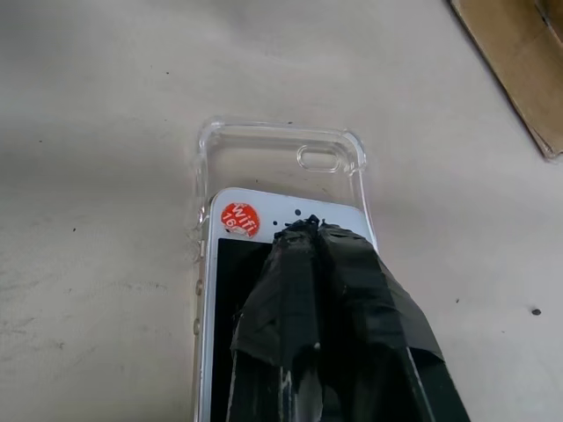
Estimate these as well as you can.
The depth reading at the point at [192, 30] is 12.4 cm.
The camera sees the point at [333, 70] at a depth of 14.2 cm.
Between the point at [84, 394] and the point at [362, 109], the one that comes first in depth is the point at [84, 394].
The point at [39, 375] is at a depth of 8.1 cm.
